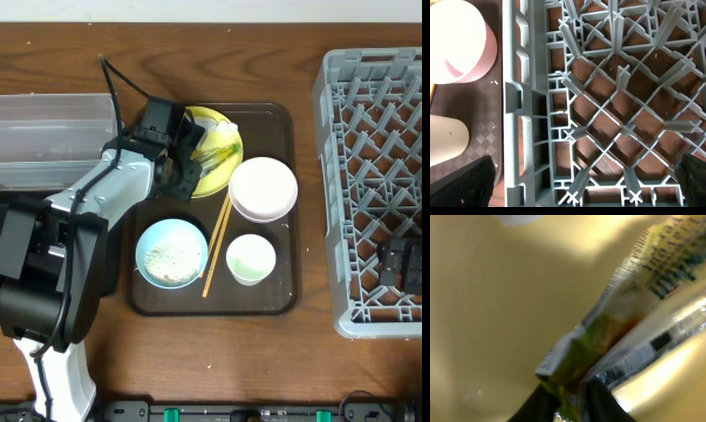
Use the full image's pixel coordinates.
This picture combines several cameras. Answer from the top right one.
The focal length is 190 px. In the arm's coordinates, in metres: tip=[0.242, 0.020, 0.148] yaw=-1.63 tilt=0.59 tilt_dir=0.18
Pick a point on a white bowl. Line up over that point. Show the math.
White bowl: pixel (449, 43)
Going straight down, the gripper lands at: (600, 146)
Gap right in the picture ≈ -0.240 m
Gap up in the picture ≈ 0.156 m
Picture right, in the arm's axes = (cos(yaw), sin(yaw)) = (cos(-1.63), sin(-1.63)) = (-0.059, -0.998)
Picture up, in the arm's axes = (-sin(yaw), cos(yaw)) = (0.998, -0.059)
Move = gap right × picture right + gap up × picture up = -0.240 × (-0.059, -0.998) + 0.156 × (0.998, -0.059) = (0.170, 0.230) m
Target = tip + move = (0.242, 0.020) + (0.170, 0.230) = (0.412, 0.250) m
Distance to move = √(0.170² + 0.230²) = 0.286 m
Lined up already (within 0.02 m)? 0.286 ≥ 0.02, so no
